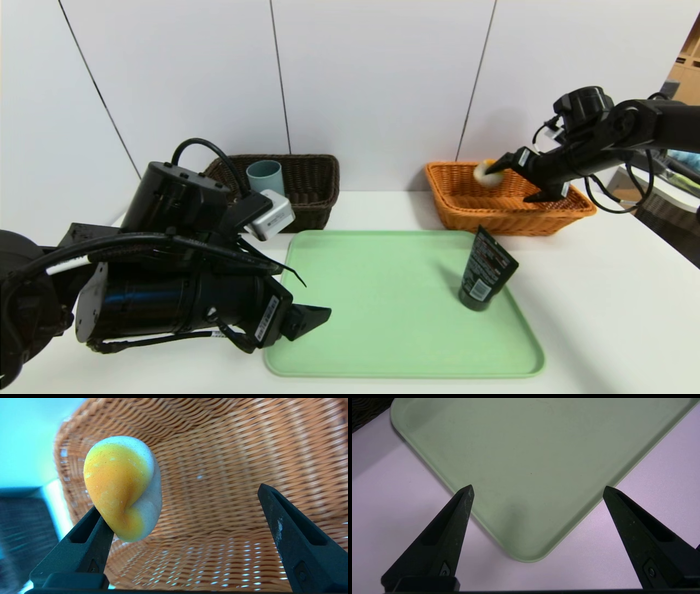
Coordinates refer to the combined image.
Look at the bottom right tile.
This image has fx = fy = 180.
Based on this photo, what's the distance between the point at (x=660, y=461) and the white tabletop at (x=393, y=493)?
Answer:
Estimated: 363 mm.
Distance of the green tray at (x=542, y=452) relative to the point at (x=624, y=556)?
Answer:
I'd say 175 mm.
From the camera, how far is the white tabletop at (x=393, y=493)?
Answer:
Close to 213 mm.
is the point at (x=660, y=461) nearer to camera compared to the point at (x=382, y=530)
Return a boolean.
Answer:
False
how far away is the green tray at (x=542, y=452) from the camera in this shot
Answer:
Depth: 235 mm.
Would the point at (x=488, y=549) be more than 130 mm from the camera in this shot? Return a boolean.
Answer:
True
